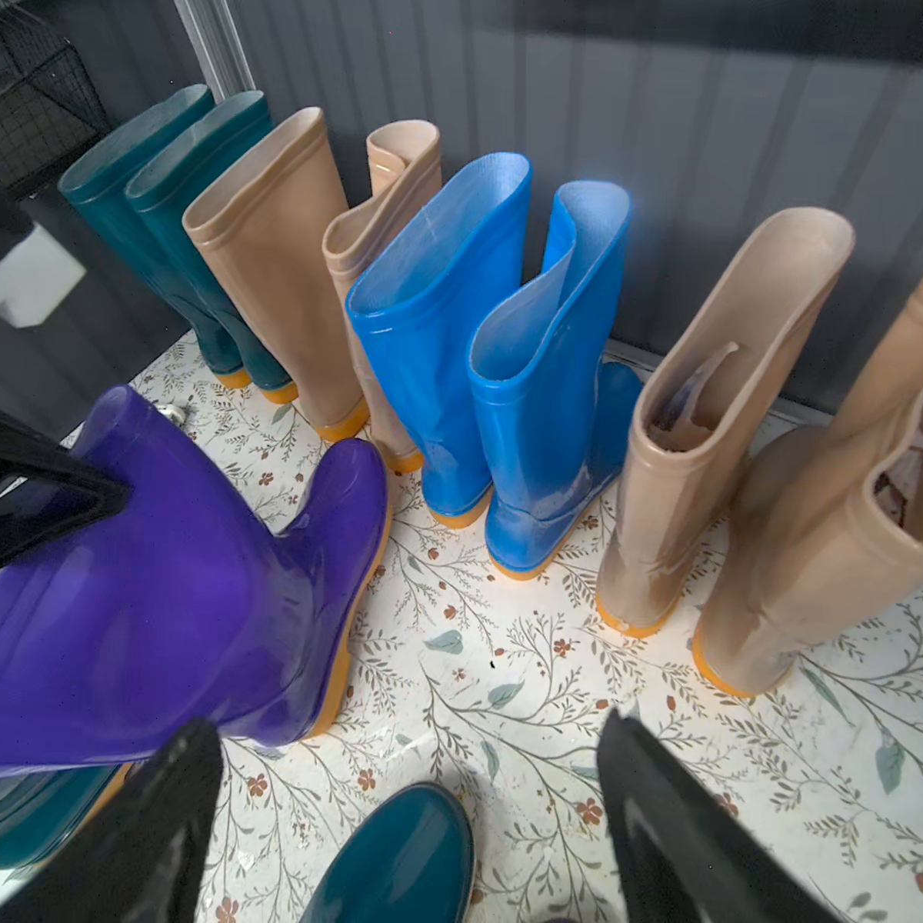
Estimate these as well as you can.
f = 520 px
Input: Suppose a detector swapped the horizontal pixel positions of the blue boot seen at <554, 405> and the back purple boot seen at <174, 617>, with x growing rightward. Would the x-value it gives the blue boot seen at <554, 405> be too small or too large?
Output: too small
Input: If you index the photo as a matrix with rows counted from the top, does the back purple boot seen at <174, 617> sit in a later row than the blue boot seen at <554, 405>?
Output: yes
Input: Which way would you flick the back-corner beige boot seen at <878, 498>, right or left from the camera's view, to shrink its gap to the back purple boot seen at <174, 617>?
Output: left
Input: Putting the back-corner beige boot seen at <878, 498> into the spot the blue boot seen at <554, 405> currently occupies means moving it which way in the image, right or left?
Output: left
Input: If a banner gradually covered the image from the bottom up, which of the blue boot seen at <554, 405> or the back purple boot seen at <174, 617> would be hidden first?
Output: the back purple boot
